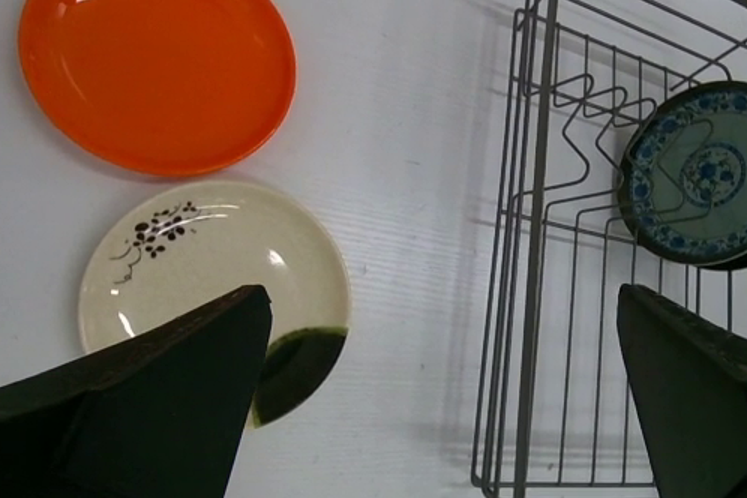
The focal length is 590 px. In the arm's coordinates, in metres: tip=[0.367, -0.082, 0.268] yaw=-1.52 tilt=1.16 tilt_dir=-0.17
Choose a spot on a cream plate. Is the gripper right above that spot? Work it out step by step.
Cream plate: at (206, 239)
Going straight down, the gripper lands at: (275, 339)
Gap right in the image ~ -0.046 m
Gap up in the image ~ 0.059 m
Image right, in the arm's axes = (cos(yaw), sin(yaw)) = (cos(-1.52), sin(-1.52)) = (0.051, -0.999)
Image up, in the arm's axes = (-sin(yaw), cos(yaw)) = (0.999, 0.051)
Move = gap right * image right + gap up * image up = -0.046 * (0.051, -0.999) + 0.059 * (0.999, 0.051) = (0.057, 0.049) m
Goal = tip + move = (0.367, -0.082) + (0.057, 0.049) = (0.424, -0.033) m
Distance to move = sqrt(0.057**2 + 0.049**2) = 0.075 m
Lined up (within 0.02 m)? 0.075 >= 0.02, so no
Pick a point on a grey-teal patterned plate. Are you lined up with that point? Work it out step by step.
Grey-teal patterned plate: at (716, 165)
Going straight down, the gripper lands at: (275, 339)
Gap right in the image ~ 0.316 m
Gap up in the image ~ 0.135 m
Image right, in the arm's axes = (cos(yaw), sin(yaw)) = (cos(-1.52), sin(-1.52)) = (0.051, -0.999)
Image up, in the arm's axes = (-sin(yaw), cos(yaw)) = (0.999, 0.051)
Move = gap right * image right + gap up * image up = 0.316 * (0.051, -0.999) + 0.135 * (0.999, 0.051) = (0.151, -0.309) m
Goal = tip + move = (0.367, -0.082) + (0.151, -0.309) = (0.518, -0.391) m
Distance to move = sqrt(0.151**2 + (-0.309)**2) = 0.344 m
Lined up (within 0.02 m)? 0.344 >= 0.02, so no
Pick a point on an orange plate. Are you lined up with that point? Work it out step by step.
Orange plate: at (155, 51)
Going straight down, the gripper lands at: (275, 339)
Gap right in the image ~ -0.086 m
Gap up in the image ~ 0.176 m
Image right, in the arm's axes = (cos(yaw), sin(yaw)) = (cos(-1.52), sin(-1.52)) = (0.051, -0.999)
Image up, in the arm's axes = (-sin(yaw), cos(yaw)) = (0.999, 0.051)
Move = gap right * image right + gap up * image up = -0.086 * (0.051, -0.999) + 0.176 * (0.999, 0.051) = (0.171, 0.095) m
Goal = tip + move = (0.367, -0.082) + (0.171, 0.095) = (0.538, 0.013) m
Distance to move = sqrt(0.171**2 + 0.095**2) = 0.196 m
Lined up (within 0.02 m)? 0.196 >= 0.02, so no
